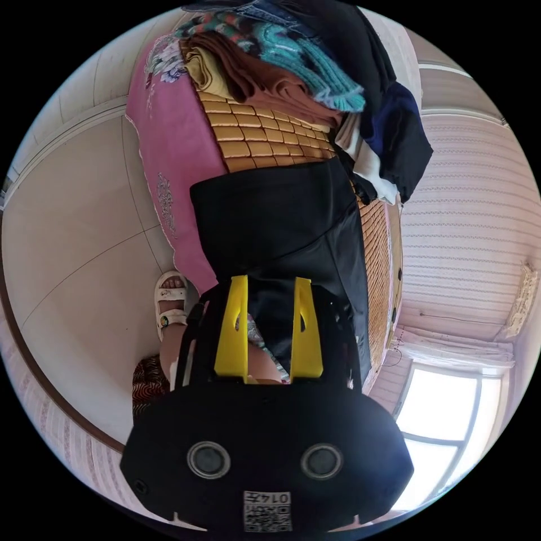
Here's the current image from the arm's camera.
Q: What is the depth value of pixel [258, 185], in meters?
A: Approx. 0.190 m.
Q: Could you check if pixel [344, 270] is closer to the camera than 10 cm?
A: Nope.
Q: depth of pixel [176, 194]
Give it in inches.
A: Approx. 7.6 in.
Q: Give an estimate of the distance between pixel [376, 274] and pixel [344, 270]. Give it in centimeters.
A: Approx. 44.0 cm.
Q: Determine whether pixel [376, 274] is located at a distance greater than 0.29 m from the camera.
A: Yep.
